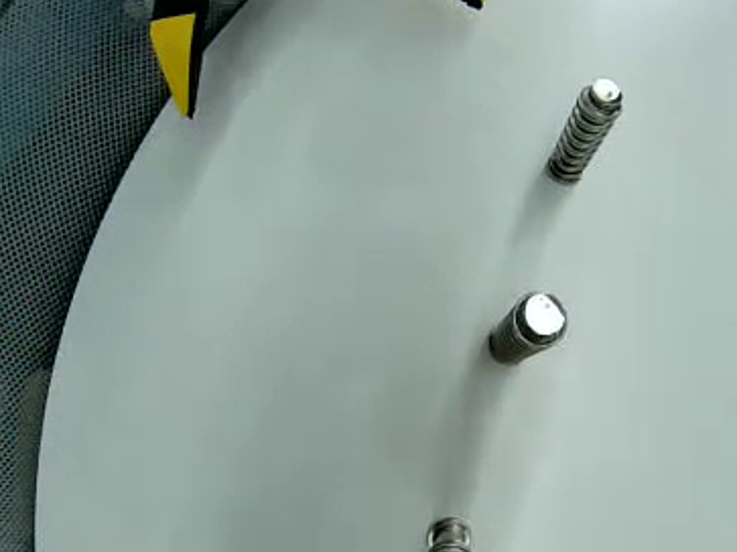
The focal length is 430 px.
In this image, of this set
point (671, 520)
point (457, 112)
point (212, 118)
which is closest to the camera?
point (671, 520)

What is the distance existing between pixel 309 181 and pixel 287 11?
139 mm

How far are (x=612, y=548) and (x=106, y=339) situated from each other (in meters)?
0.26

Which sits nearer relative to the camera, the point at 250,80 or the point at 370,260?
the point at 370,260

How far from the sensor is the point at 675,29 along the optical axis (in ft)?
0.67

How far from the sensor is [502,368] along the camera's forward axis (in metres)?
0.16

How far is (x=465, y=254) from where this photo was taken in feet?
0.57

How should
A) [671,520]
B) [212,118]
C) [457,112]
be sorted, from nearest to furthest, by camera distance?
[671,520]
[457,112]
[212,118]

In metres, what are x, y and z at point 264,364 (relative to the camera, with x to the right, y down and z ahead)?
(-0.044, 0.035, 0.173)

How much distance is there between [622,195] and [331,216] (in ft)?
0.43

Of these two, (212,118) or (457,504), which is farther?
(212,118)

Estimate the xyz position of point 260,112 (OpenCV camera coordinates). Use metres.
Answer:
(-0.058, -0.087, 0.212)

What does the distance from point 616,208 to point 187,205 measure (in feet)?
0.66

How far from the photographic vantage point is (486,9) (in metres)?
0.22

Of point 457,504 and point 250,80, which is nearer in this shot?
point 457,504

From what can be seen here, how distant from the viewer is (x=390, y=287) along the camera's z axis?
0.572 feet

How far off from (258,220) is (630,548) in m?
0.22

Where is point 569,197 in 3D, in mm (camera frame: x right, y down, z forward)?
(87, -38, 176)

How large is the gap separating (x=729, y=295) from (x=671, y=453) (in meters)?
0.08

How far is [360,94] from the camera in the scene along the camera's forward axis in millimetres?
206

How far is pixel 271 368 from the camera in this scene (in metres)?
0.17

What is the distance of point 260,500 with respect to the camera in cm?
15.7

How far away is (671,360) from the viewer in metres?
0.15
